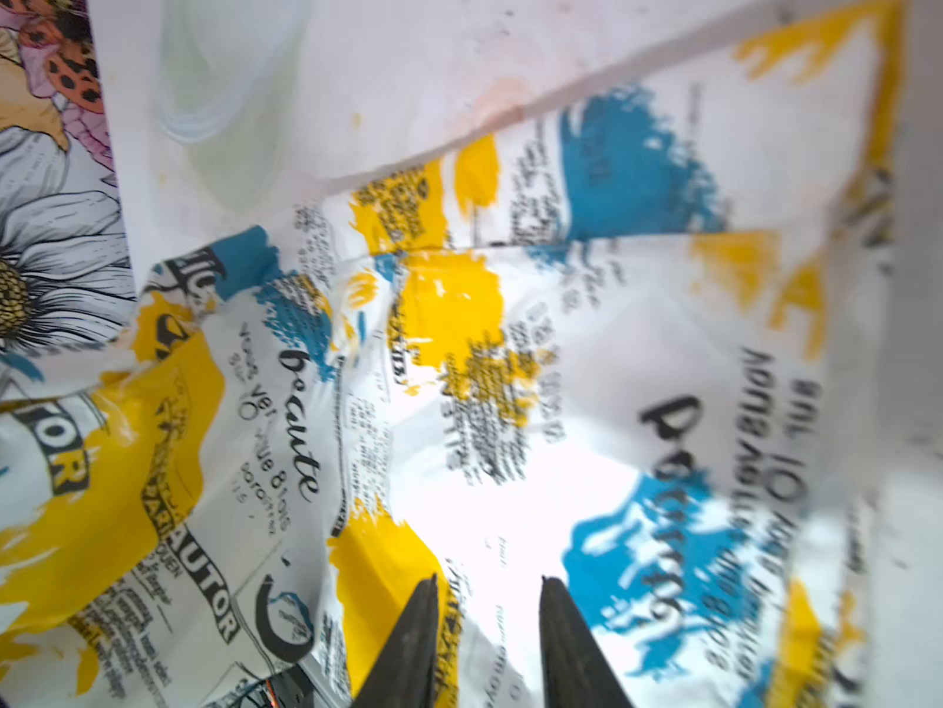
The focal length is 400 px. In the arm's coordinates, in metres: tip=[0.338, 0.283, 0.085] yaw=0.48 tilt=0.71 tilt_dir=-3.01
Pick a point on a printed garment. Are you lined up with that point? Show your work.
Printed garment: at (485, 367)
Where the gripper would land, going straight down: (582, 502)
Gap right in the picture: about -0.040 m
Gap up in the picture: about 0.038 m
Picture right, in the arm's axes = (cos(yaw), sin(yaw)) = (cos(0.48), sin(0.48)) = (0.887, 0.462)
Picture up, in the arm's axes = (-sin(yaw), cos(yaw)) = (-0.462, 0.887)
Move = gap right * picture right + gap up * picture up = -0.040 * (0.887, 0.462) + 0.038 * (-0.462, 0.887) = (-0.053, 0.015) m
Goal = tip + move = (0.338, 0.283) + (-0.053, 0.015) = (0.285, 0.298) m
Length of the move = sqrt((-0.053)^2 + 0.015^2) = 0.055 m
Lined up (within 0.02 m)? 0.055 >= 0.02, so no
